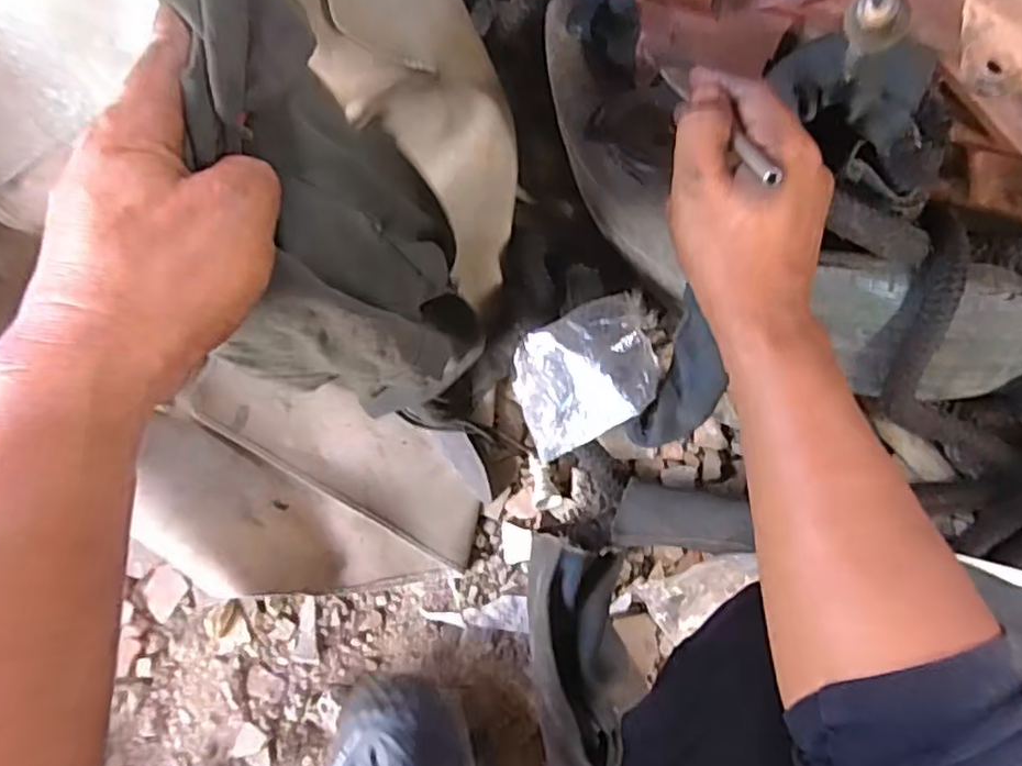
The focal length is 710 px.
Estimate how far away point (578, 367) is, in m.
0.555
